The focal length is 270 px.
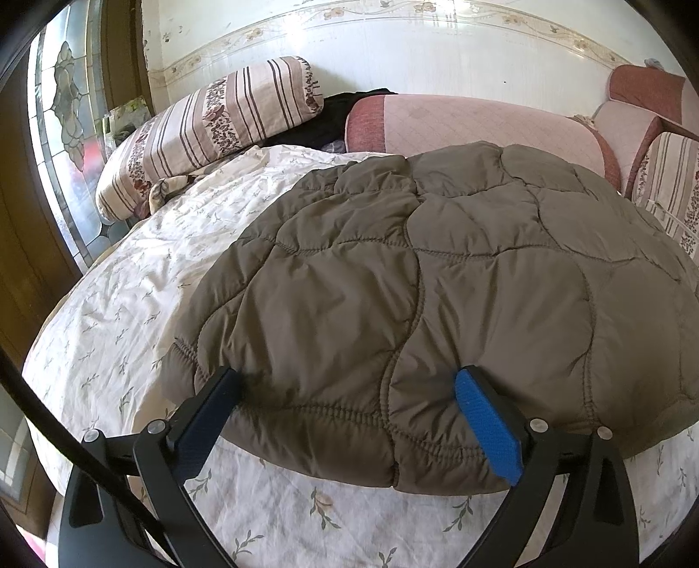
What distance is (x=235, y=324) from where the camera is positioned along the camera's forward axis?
127mm

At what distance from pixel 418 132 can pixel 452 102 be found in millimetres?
142

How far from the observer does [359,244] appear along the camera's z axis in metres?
0.155

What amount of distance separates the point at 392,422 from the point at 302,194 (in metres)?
0.196

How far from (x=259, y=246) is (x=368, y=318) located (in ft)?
0.315

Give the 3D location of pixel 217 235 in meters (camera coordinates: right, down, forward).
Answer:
(-0.196, -0.087, 0.366)

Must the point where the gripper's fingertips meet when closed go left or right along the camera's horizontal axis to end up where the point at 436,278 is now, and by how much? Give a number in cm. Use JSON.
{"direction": "right", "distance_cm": 4.5}

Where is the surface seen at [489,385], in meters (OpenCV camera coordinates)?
(0.053, 0.035, 0.088)

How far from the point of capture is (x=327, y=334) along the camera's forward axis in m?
0.118

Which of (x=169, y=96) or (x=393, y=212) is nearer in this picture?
(x=393, y=212)

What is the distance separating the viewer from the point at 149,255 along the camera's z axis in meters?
0.371

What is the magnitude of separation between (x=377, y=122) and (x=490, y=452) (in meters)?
0.673

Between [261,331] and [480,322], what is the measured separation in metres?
0.102

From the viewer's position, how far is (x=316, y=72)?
0.698 meters

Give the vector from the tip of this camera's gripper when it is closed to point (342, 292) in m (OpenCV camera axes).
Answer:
(-0.003, -0.035, 0.000)

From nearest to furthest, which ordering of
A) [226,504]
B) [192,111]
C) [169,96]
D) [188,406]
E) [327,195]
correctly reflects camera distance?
[188,406], [226,504], [327,195], [192,111], [169,96]

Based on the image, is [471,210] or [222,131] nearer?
[471,210]

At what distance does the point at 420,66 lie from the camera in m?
0.622

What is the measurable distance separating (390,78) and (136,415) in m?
1.003

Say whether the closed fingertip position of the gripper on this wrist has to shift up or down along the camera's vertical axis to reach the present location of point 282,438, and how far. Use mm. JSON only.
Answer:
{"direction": "down", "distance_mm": 27}

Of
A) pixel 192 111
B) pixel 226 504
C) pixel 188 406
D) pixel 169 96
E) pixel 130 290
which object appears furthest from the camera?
pixel 169 96

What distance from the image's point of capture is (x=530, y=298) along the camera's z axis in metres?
0.106

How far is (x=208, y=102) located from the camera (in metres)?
0.539

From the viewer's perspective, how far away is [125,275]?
1.094 ft

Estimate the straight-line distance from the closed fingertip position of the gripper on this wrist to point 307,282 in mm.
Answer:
46

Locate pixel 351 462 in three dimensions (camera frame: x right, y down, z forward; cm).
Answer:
(0.1, 6.8, 9.4)

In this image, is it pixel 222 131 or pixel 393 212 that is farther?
pixel 222 131
